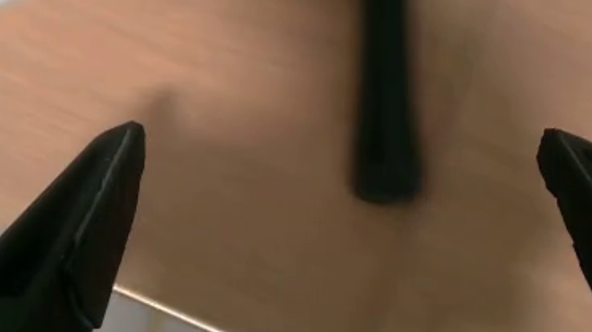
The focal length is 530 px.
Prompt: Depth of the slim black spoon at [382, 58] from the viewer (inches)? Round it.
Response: 7

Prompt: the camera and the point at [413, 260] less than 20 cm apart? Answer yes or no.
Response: yes

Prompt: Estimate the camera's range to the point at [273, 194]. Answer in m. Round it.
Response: 0.17

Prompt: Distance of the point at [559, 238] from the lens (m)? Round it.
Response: 0.17

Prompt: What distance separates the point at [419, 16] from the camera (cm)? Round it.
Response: 19

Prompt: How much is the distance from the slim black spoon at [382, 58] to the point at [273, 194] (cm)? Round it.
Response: 6

